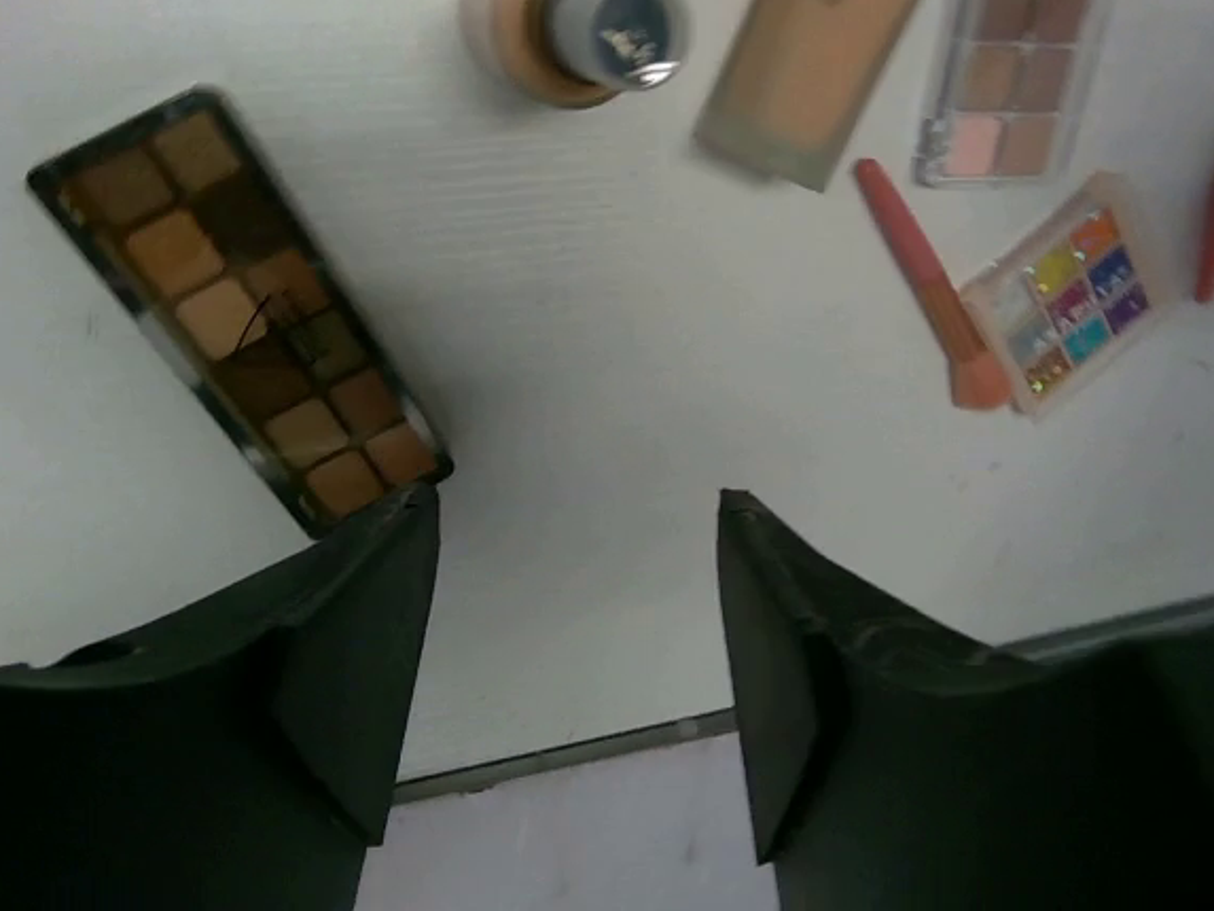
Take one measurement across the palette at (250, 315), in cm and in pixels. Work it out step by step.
Real size ≈ 5.1 cm
Edges: (175, 366), (325, 266)
Size in the image = sqrt((325 - 175)^2 + (366 - 266)^2) = 180 px
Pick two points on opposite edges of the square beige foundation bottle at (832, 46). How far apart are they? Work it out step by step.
Real size ≈ 3.9 cm
Edges: (750, 6), (879, 69)
Size in the image = sqrt((879 - 750)^2 + (69 - 6)^2) = 144 px
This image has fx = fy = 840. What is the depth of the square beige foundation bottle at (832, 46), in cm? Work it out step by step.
Depth = focal length * real size / size in the image = 840 * 3.9 / 144 = 22.8 cm
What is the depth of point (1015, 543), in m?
0.375
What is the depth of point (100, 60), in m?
0.200
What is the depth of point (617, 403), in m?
0.284
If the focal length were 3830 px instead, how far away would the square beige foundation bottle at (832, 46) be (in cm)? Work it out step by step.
Depth = focal length * real size / size in the image = 3830 * 3.9 / 144 = 103.7 cm
